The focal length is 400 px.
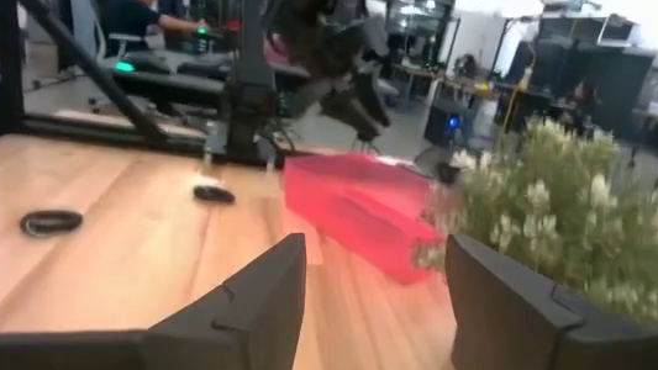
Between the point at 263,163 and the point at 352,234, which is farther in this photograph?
the point at 263,163

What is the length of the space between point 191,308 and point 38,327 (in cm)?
32.2

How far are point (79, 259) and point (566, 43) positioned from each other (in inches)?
205.05

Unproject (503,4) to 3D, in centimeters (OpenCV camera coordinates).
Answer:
(212.4, -220.1, 476.6)

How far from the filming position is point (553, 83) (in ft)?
14.414

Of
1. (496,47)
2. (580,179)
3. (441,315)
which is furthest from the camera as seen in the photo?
(496,47)

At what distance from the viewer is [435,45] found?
5.095 metres

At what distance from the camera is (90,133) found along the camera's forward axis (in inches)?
26.50

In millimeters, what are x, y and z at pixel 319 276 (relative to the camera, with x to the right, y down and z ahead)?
(-10, 100, 438)

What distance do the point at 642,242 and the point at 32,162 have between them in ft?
2.272

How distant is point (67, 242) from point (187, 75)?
762 mm

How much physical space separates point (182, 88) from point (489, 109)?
15.063 feet

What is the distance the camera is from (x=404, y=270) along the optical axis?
17.83 inches

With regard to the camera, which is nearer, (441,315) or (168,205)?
(441,315)

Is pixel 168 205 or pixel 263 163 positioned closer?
pixel 168 205

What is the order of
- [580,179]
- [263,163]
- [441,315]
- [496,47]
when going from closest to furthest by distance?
[580,179]
[441,315]
[263,163]
[496,47]

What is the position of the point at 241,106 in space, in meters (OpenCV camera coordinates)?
(-0.149, -0.134, 0.691)

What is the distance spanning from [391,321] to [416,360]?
51mm

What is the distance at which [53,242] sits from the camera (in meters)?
0.406

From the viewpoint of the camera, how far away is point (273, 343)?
7.2 cm

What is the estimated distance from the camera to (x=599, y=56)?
4194 mm

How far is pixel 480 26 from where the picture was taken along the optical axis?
15.935 feet

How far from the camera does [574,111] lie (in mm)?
4371
